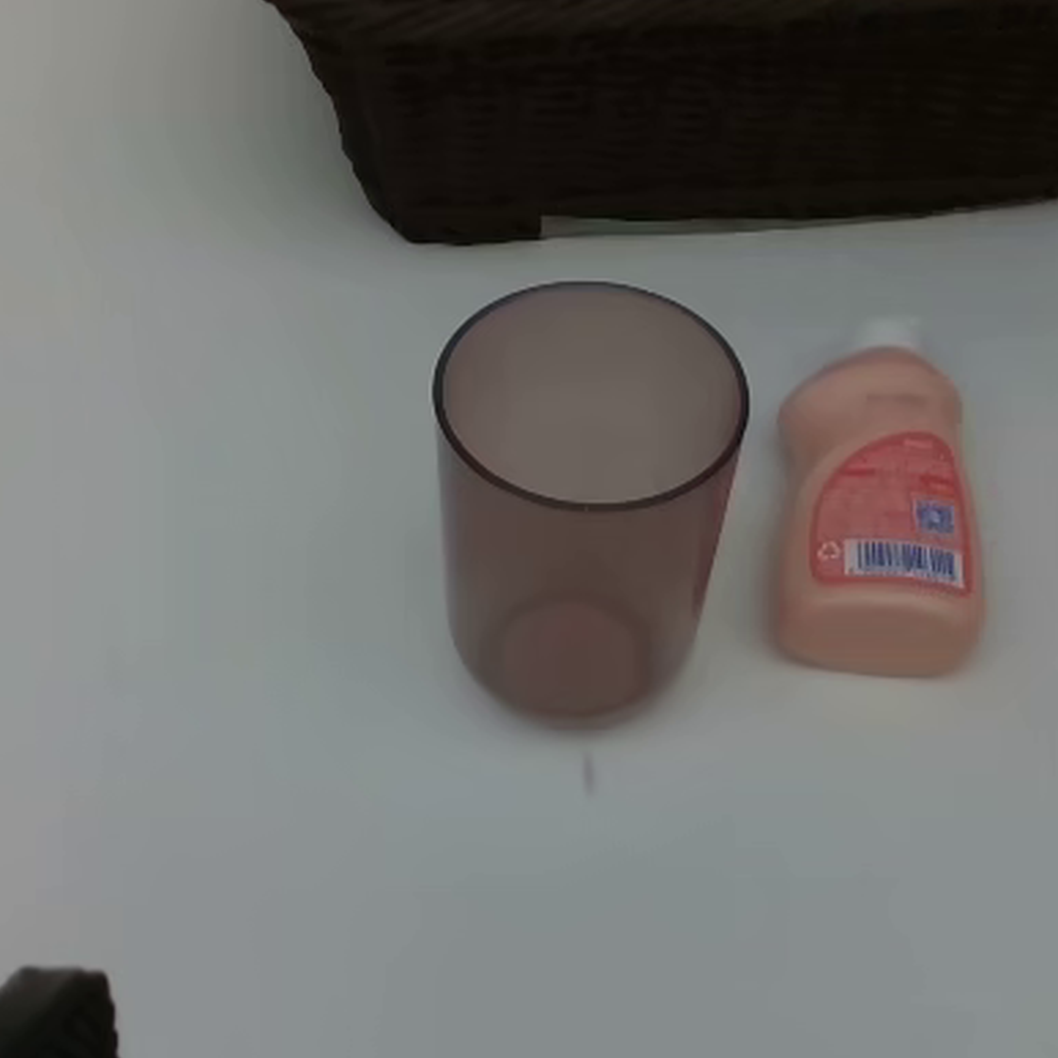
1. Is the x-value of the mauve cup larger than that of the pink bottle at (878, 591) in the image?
No
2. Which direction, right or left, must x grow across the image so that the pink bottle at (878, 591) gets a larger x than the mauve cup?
Right
